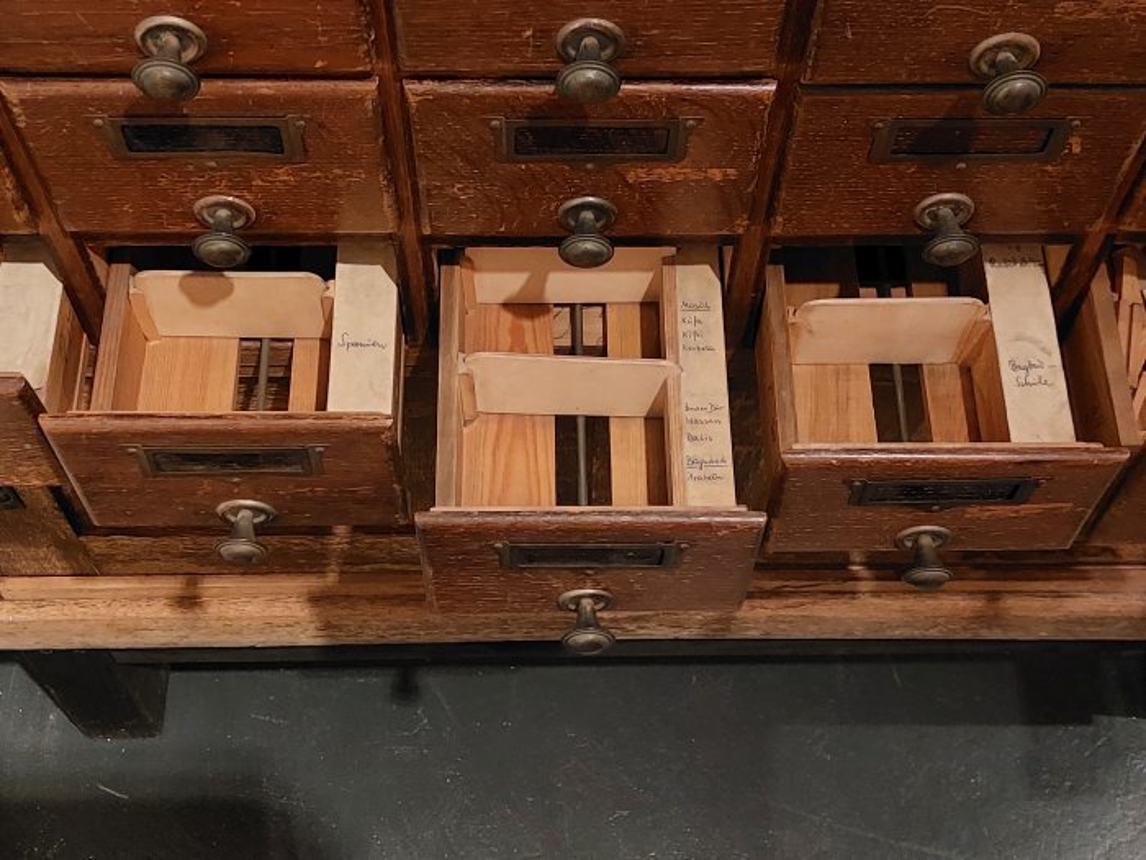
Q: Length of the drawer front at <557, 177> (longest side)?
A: 14.7 centimetres
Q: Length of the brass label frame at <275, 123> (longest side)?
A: 8.4 centimetres
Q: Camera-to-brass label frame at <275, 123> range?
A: 78.8 centimetres
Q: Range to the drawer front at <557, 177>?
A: 82.5 centimetres
